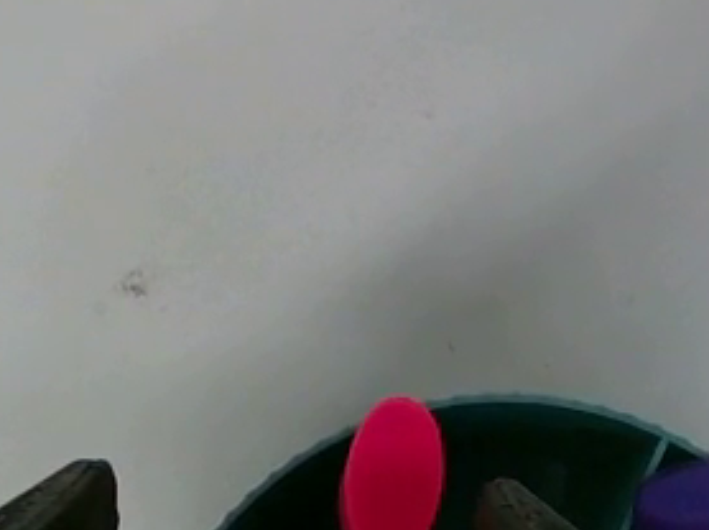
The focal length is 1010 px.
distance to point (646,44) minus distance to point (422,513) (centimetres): 15.3
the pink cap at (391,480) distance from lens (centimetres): 17.4
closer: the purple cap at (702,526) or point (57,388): purple cap at (702,526)
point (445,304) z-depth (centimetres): 30.3
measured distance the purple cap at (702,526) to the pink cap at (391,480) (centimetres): 6.0
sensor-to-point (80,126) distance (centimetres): 31.7
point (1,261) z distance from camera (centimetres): 30.5
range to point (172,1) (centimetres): 32.9
